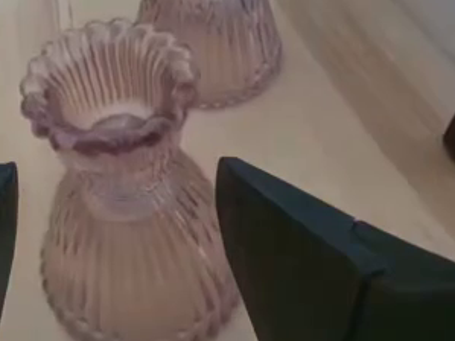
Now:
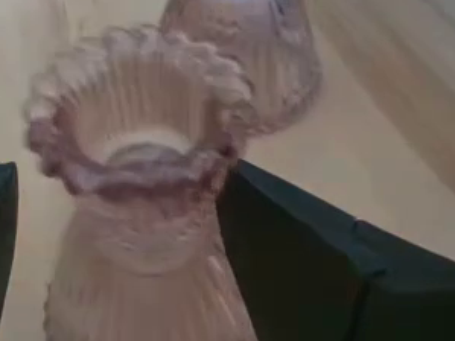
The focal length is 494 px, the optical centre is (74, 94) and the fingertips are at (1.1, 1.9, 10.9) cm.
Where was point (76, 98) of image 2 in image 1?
[63, 76]
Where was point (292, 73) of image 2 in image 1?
[253, 53]
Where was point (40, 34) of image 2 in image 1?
[34, 19]
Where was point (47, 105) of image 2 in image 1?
[40, 82]
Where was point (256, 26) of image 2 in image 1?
[222, 11]
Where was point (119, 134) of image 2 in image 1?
[99, 106]
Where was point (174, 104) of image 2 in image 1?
[141, 82]
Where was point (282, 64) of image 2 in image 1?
[243, 45]
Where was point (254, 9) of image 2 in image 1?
out of view
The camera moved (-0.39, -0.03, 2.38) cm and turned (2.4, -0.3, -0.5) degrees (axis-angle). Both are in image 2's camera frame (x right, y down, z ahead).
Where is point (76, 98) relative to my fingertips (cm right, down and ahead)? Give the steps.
In image 1: (63, 76)
Lens distortion: small, but the shift is too small to rely on once the turn is undone
Depth ≈ 9.6 cm
Right of the camera = (x − centre x) × depth / focal length = (76 − 74) × 9.6 / 494 = 0.0 cm
Down from the camera = (y − centre y) × depth / focal length = (98 − 94) × 9.6 / 494 = 0.1 cm
Offset = (right, down, depth) − fingertips = (0.0, 0.1, 9.6) − (1.1, 1.9, 10.9) = (-1.1, -1.8, -1.3) cm
Between the fingers? no
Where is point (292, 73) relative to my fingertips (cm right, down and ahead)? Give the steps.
In image 1: (253, 53)
Lens distortion: small
Without the rotation = (253, 53) rotated by (-2.4, 0.3, 0.5) degrees = (256, 75)
Shift in x = 256 − 292 = -36 px
Pixels from centre = 256 − 74 = 182 px
Depth = (focal length × move right − pixels from centre × move ahead) / shift = (494 × (-0.39) − 182 × 2.38) / (-36) = (-192.66 − 433.16) / (-36) = -625.82 / (-36) = 17.4 cm
Right of the camera = (x − centre x) × depth / focal length = (292 − 74) × 17.4 / 494 = 7.7 cm
Down from the camera = (y − centre y) × depth / focal length = (73 − 94) × 17.4 / 494 = -0.7 cm
Offset = (right, down, depth) − fingertips = (7.7, -0.7, 17.4) − (1.1, 1.9, 10.9) = (6.6, -2.6, 6.5) cm
Between the fingers? no
